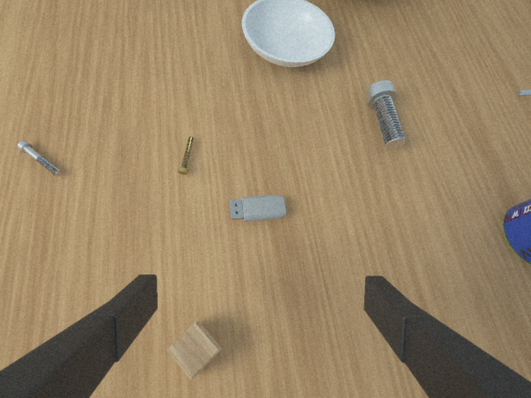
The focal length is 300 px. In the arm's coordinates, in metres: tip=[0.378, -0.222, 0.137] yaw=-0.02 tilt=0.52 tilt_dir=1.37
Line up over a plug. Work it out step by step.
Plug: pixel (258, 208)
Spot straight below the gripper: (250, 303)
Offset right in the picture ≈ 0.004 m
Offset up in the picture ≈ 0.063 m
Picture right, in the arm's axes = (cos(yaw), sin(yaw)) = (cos(-0.02), sin(-0.02)) = (1.000, -0.020)
Picture up, in the arm's axes = (-sin(yaw), cos(yaw)) = (0.020, 1.000)
Move = offset right · picture right + offset up · picture up = 0.004 · (1.000, -0.020) + 0.063 · (0.020, 1.000) = (0.005, 0.063) m
Target = tip + move = (0.378, -0.222) + (0.005, 0.063) = (0.383, -0.159) m
Length of the move = √(0.005² + 0.063²) = 0.063 m
Lined up already (within 0.02 m)? 0.063 ≥ 0.02, so no
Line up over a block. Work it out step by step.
Block: pixel (194, 350)
Spot straight below the gripper: (250, 303)
Offset right in the picture ≈ -0.031 m
Offset up in the picture ≈ -0.026 m
Picture right, in the arm's axes = (cos(yaw), sin(yaw)) = (cos(-0.02), sin(-0.02)) = (1.000, -0.020)
Picture up, in the arm's axes = (-sin(yaw), cos(yaw)) = (0.020, 1.000)
Move = offset right · picture right + offset up · picture up = -0.031 · (1.000, -0.020) + (-0.026) · (0.020, 1.000) = (-0.032, -0.025) m
Target = tip + move = (0.378, -0.222) + (-0.032, -0.025) = (0.346, -0.247) m
Length of the move = √((-0.032)² + (-0.025)²) = 0.041 m
Lined up already (within 0.02 m)? 0.041 ≥ 0.02, so no
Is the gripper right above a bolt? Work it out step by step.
Bolt: pixel (186, 157)
Spot straight below the gripper: (250, 303)
Offset right in the picture ≈ -0.051 m
Offset up in the picture ≈ 0.103 m
Picture right, in the arm's axes = (cos(yaw), sin(yaw)) = (cos(-0.02), sin(-0.02)) = (1.000, -0.020)
Picture up, in the arm's axes = (-sin(yaw), cos(yaw)) = (0.020, 1.000)
Move = offset right · picture right + offset up · picture up = -0.051 · (1.000, -0.020) + 0.103 · (0.020, 1.000) = (-0.049, 0.104) m
Target = tip + move = (0.378, -0.222) + (-0.049, 0.104) = (0.329, -0.118) m
Length of the move = √((-0.049)² + 0.104²) = 0.115 m
Lined up (within 0.02 m)? 0.115 ≥ 0.02, so no
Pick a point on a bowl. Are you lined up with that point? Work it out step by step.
Bowl: pixel (288, 31)
Spot straight below the gripper: (250, 303)
Offset right in the picture ≈ 0.031 m
Offset up in the picture ≈ 0.251 m
Picture right, in the arm's axes = (cos(yaw), sin(yaw)) = (cos(-0.02), sin(-0.02)) = (1.000, -0.020)
Picture up, in the arm's axes = (-sin(yaw), cos(yaw)) = (0.020, 1.000)
Move = offset right · picture right + offset up · picture up = 0.031 · (1.000, -0.020) + 0.251 · (0.020, 1.000) = (0.036, 0.250) m
Target = tip + move = (0.378, -0.222) + (0.036, 0.250) = (0.414, 0.028) m
Length of the move = √(0.036² + 0.250²) = 0.253 m
Lined up (within 0.02 m)? 0.253 ≥ 0.02, so no
